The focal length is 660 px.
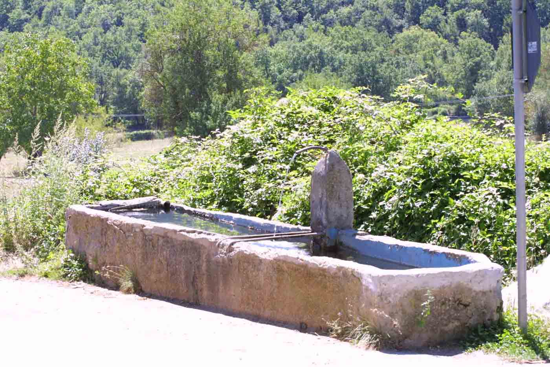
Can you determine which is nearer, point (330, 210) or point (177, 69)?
point (330, 210)

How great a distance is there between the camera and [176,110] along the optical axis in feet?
125

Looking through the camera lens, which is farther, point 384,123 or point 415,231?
point 384,123

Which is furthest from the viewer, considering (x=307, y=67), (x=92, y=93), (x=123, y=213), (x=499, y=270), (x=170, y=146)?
(x=307, y=67)

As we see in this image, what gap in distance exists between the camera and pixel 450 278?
4613 mm

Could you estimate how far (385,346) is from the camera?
180 inches

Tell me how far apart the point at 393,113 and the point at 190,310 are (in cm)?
481

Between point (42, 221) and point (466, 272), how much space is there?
716 cm

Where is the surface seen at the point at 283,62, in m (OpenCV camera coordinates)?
(0.90, -13.59, 73.62)

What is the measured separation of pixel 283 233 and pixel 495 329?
8.02 feet

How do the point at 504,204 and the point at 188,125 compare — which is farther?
the point at 188,125

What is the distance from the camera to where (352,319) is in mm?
4852

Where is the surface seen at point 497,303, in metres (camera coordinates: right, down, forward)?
(1.63, 0.87, 4.80)

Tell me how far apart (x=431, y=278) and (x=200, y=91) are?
3441cm

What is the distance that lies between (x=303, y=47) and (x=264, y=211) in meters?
71.4

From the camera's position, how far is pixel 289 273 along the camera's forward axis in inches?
212

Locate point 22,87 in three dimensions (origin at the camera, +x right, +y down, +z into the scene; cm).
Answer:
(-1493, -565, 3878)

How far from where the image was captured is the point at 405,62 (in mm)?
76562

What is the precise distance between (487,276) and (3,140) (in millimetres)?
38454

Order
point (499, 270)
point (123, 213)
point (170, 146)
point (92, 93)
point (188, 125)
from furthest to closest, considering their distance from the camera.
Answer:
point (92, 93)
point (188, 125)
point (170, 146)
point (123, 213)
point (499, 270)

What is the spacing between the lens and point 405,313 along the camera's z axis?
180 inches

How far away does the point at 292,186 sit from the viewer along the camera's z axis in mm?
8688

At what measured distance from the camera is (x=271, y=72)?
6788 cm
